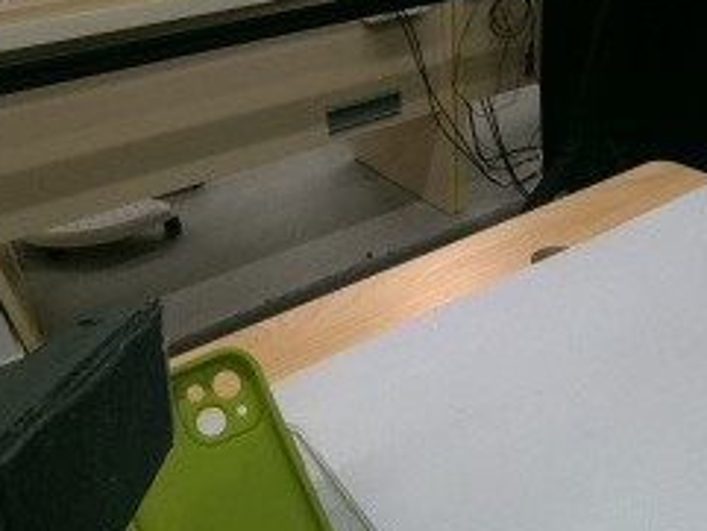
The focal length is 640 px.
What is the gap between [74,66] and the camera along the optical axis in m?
0.954

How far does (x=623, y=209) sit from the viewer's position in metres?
0.621

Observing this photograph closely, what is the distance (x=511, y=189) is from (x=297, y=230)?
67.6cm

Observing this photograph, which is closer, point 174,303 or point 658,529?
point 658,529

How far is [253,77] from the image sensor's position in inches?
56.20

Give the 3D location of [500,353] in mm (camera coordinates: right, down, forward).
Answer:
(102, 61, 433)

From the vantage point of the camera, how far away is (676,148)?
1.347 meters

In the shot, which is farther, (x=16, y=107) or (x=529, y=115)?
(x=529, y=115)

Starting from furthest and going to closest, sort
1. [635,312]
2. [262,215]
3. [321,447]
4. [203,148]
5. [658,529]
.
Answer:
[262,215]
[203,148]
[635,312]
[321,447]
[658,529]

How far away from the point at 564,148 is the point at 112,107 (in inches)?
40.45

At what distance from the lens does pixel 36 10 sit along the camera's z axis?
3.869 feet

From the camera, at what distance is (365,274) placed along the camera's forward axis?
170.5 cm

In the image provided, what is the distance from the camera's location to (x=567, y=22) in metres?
1.440

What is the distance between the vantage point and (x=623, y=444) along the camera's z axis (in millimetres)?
354

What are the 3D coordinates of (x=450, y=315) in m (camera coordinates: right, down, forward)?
(0.074, 0.038, 0.475)

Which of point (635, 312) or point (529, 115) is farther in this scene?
point (529, 115)

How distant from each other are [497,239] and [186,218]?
1634 mm

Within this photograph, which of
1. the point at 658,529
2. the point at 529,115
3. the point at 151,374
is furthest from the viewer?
the point at 529,115

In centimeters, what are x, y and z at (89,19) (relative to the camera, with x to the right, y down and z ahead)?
(-47.5, -44.5, 119.1)

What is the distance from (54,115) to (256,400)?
117.3cm

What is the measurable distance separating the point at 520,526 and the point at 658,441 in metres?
0.102

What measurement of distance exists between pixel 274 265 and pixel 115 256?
0.500 meters

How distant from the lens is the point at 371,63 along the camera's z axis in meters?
1.546
